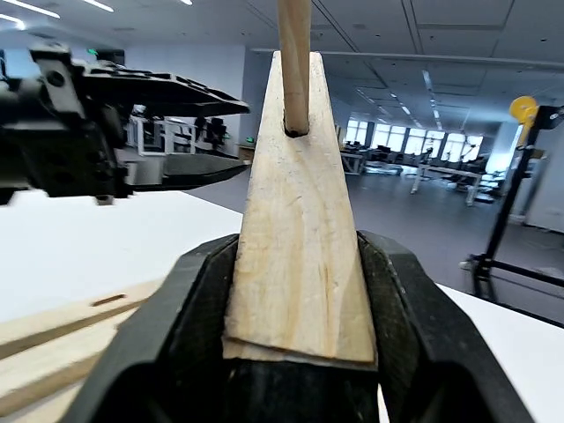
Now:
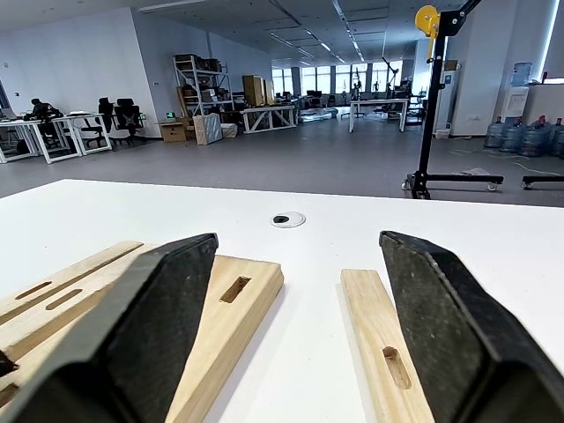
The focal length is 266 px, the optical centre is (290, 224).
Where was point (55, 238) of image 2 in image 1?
[138, 239]
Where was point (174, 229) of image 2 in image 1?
hidden
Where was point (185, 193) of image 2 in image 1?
hidden
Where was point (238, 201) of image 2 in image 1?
hidden
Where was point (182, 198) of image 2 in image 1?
hidden
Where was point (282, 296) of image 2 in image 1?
hidden
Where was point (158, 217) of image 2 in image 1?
hidden
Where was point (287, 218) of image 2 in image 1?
hidden
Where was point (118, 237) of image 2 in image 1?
hidden
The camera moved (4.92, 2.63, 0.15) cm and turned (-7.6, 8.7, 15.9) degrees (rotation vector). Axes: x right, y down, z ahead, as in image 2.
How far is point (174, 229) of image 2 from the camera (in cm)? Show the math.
In image 1: hidden, so can't triangulate
Depth by eye ≈ 42.7 cm
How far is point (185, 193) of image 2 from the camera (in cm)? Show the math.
In image 1: hidden, so can't triangulate
Depth by eye ≈ 58.7 cm
